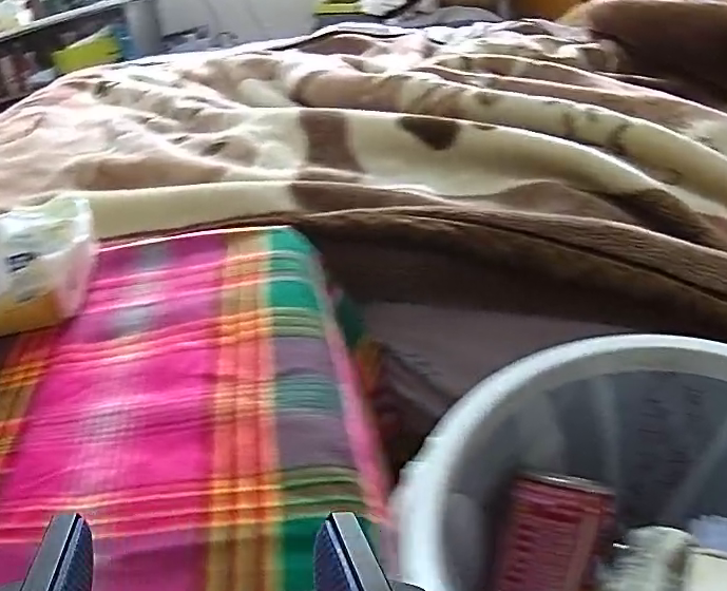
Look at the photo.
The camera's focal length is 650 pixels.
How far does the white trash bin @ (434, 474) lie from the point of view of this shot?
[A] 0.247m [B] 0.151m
A
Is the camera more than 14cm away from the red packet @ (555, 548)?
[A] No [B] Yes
B
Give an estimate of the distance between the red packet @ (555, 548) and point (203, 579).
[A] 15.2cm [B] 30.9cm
A
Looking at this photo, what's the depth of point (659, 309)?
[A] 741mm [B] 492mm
B
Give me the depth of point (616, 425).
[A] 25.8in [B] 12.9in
B
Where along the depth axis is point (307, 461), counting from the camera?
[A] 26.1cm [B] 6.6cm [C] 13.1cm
A
